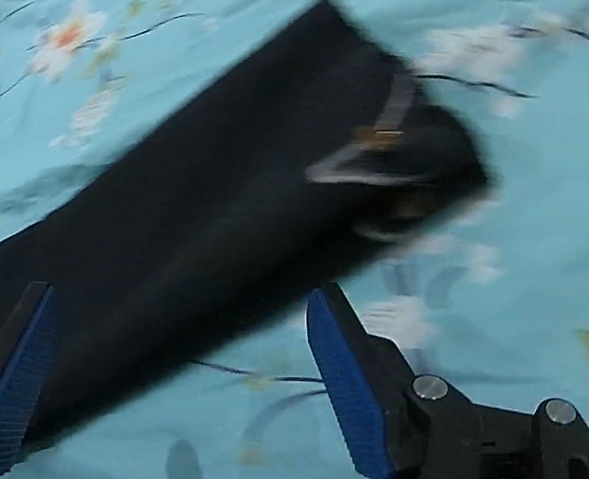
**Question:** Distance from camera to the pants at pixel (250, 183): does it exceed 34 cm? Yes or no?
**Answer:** No.

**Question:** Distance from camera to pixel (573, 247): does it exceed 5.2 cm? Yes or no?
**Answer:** Yes.

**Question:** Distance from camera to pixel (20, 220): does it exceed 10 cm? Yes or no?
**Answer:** Yes.

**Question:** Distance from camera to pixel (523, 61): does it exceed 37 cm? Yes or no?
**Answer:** No.

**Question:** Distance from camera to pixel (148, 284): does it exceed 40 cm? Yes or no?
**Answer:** No.

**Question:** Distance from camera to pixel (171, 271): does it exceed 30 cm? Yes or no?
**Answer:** No.

